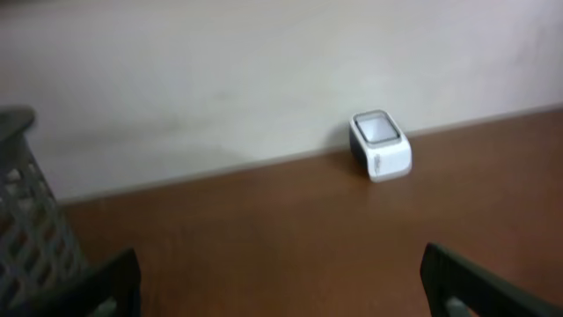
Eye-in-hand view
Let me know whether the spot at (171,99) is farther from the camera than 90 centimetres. Nope
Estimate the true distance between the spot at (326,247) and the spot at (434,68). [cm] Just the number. 44.9
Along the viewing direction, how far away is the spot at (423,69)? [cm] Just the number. 60.2
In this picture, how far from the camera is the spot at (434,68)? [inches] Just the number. 23.8
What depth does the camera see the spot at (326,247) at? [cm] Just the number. 43.9
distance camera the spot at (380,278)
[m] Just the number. 0.384
